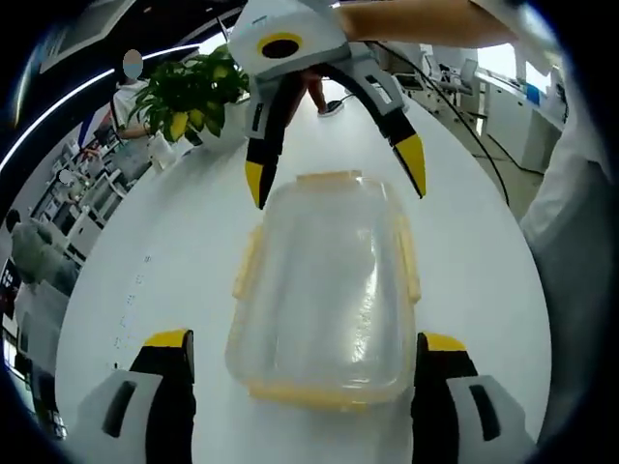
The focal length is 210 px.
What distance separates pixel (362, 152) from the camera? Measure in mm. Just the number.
331
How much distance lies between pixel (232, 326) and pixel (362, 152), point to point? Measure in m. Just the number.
0.332
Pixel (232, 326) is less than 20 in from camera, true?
Yes
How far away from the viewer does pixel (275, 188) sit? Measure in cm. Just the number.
31.8
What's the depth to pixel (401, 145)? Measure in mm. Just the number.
122
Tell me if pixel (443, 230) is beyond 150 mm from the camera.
Yes
